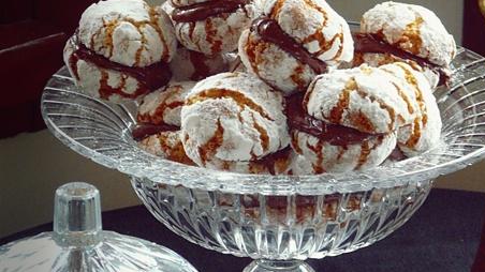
- For a 0.1 meters opening, is the crinkle cookie seen at (348, 120) narrow enough?
= Yes
- Please give distance of the crinkle cookie seen at (348, 120) from the pile of cookies seen at (264, 72). Report lengths in meters. Number only.
= 0.052
